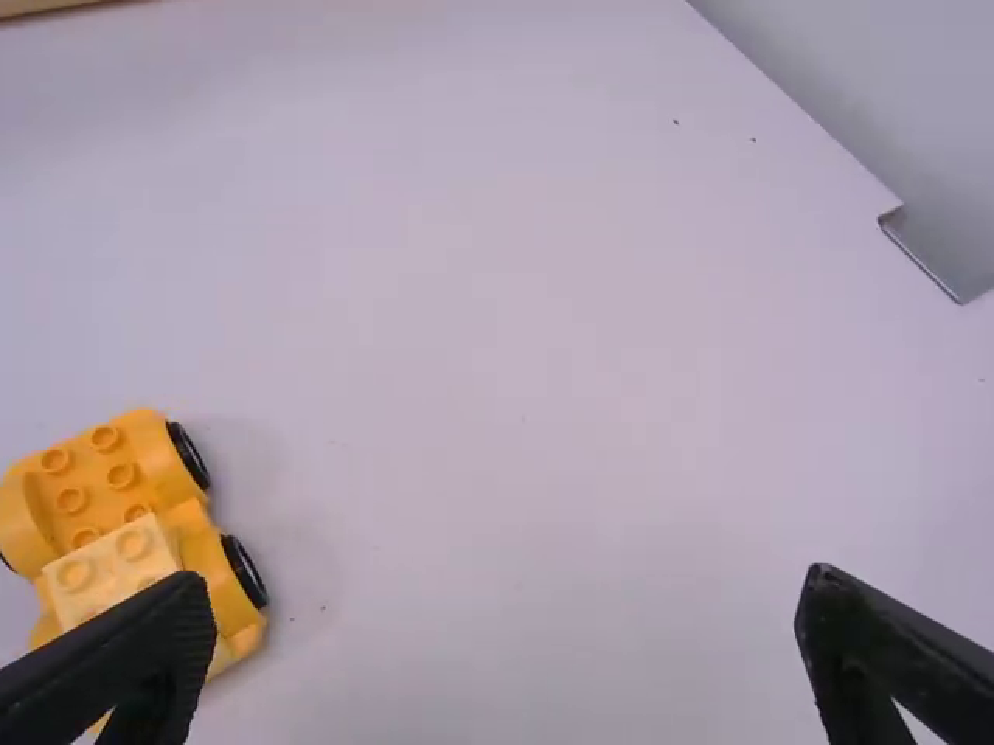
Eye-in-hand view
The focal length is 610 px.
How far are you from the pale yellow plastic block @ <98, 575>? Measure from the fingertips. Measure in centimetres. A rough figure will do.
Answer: 14
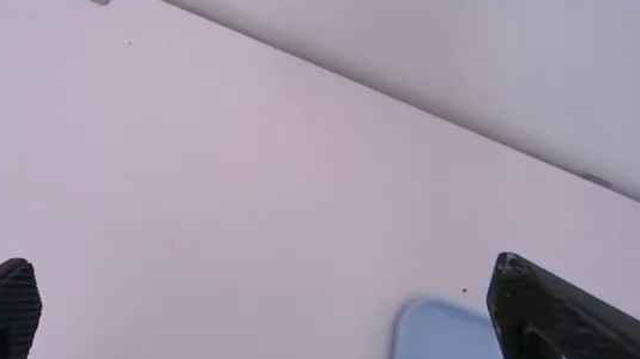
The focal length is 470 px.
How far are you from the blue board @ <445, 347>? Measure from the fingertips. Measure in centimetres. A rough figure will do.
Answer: 34
